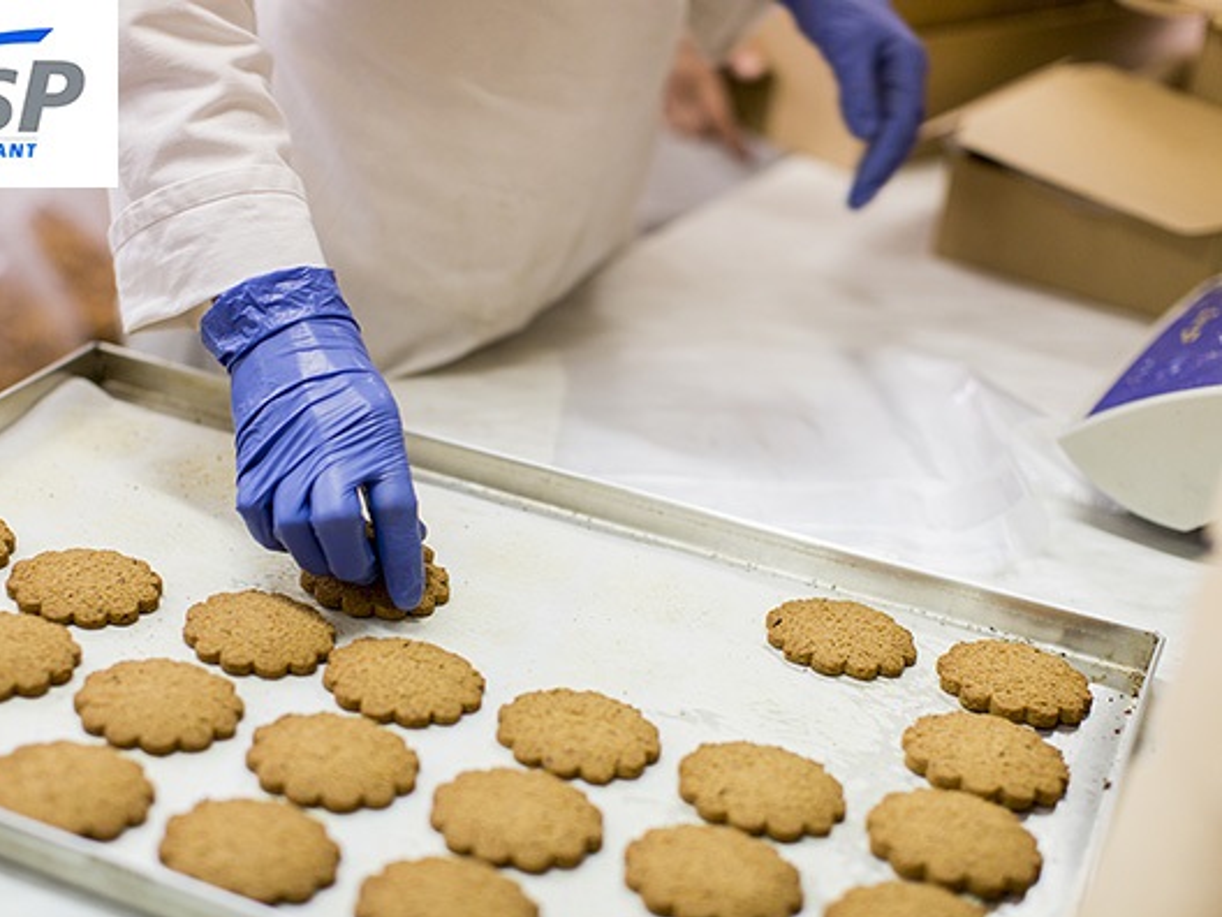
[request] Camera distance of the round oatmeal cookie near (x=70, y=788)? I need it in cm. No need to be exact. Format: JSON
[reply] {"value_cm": 95}
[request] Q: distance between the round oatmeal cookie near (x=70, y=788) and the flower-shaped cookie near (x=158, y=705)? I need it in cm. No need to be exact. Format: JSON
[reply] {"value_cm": 7}
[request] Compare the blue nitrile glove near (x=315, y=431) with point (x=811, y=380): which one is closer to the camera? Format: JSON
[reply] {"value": "blue nitrile glove near (x=315, y=431)"}
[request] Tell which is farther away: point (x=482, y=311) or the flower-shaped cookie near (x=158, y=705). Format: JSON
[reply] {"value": "point (x=482, y=311)"}
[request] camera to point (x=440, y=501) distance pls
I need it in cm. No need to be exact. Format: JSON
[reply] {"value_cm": 122}
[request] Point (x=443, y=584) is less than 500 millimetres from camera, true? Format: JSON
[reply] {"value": false}
